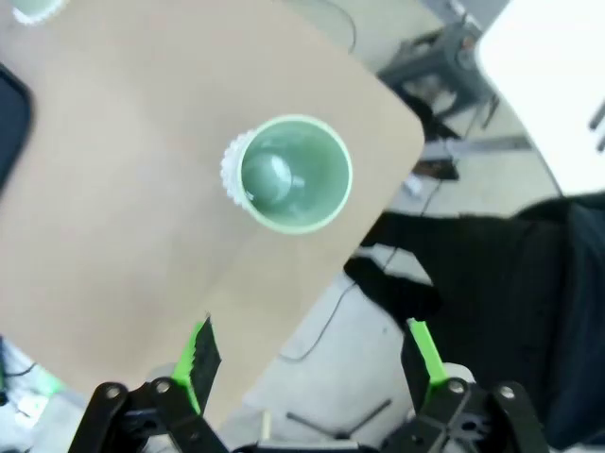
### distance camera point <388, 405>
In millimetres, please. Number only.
1586

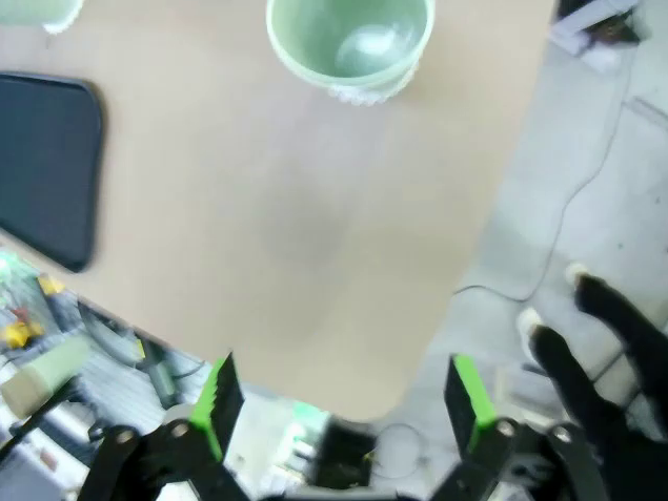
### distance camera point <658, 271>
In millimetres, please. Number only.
1091

